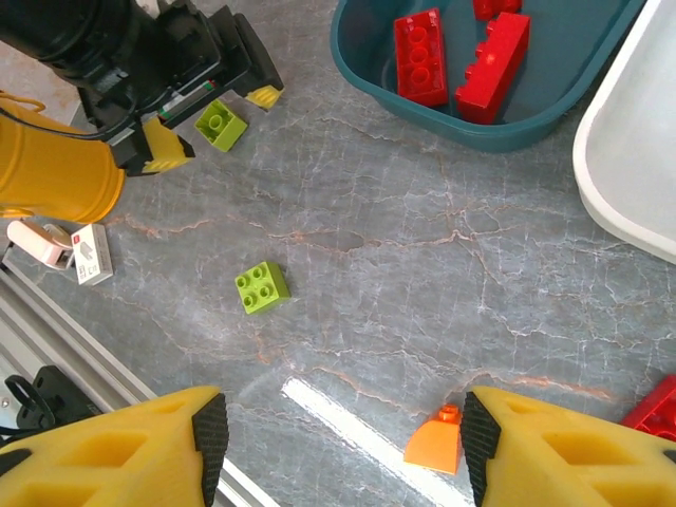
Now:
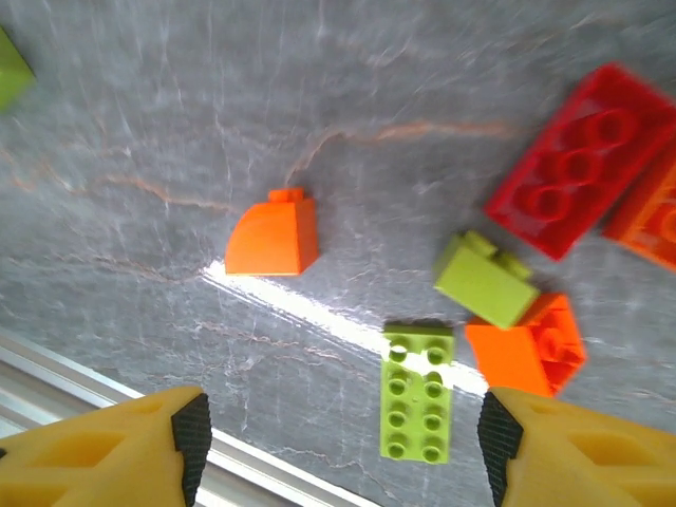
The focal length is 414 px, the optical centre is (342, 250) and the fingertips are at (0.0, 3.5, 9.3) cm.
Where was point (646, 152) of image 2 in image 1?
out of view
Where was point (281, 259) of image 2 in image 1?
[445, 461]
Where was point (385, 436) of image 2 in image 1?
out of view
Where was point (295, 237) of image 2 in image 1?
[456, 448]
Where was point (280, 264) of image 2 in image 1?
[443, 464]
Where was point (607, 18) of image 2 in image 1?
out of view
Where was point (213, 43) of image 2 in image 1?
[409, 301]
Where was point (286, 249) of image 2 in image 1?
[449, 455]
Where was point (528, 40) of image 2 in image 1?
[627, 340]
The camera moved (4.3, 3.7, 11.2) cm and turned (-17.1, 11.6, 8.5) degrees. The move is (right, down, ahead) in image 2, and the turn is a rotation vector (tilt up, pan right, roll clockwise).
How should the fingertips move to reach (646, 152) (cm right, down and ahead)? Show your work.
Match in image 1: out of view, so can't triangulate
Depth by eye ≈ 14.1 cm
Right of the camera ≈ 10.5 cm
Down from the camera ≈ -3.4 cm
From the fingertips = (right, down, depth) - fingertips = (10.5, -3.4, 14.1) - (0.0, 3.5, 9.3) = (10.5, -6.9, 4.8) cm
Is that point where the fingertips would close? no
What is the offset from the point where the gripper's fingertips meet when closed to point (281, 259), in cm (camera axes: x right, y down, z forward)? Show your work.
Match in image 1: (445, 461)
Lens distortion: small
Corrected for the turn = (445, 461) rotated by (17.1, -11.6, -8.5) degrees = (371, 309)
Disparity in x = 371 - 281 = 90 px
Pixels from centre = 371 - 342 = 29 px
Depth = (focal length * move right - pixels from centre * move ahead) / disparity = (414 * 4.3 - 29 * 11.2) / 90 = (1780.2 - 324.8) / 90 = 1455.4 / 90 = 16.2 cm
Right of the camera = (x - centre x) * depth / focal length = (281 - 342) * 16.2 / 414 = -2.4 cm
Down from the camera = (y - centre y) * depth / focal length = (259 - 250) * 16.2 / 414 = 0.4 cm
From the fingertips = (right, down, depth) - fingertips = (-2.4, 0.4, 16.2) - (0.0, 3.5, 9.3) = (-2.4, -3.1, 6.9) cm
Is that point where the fingertips would close? no
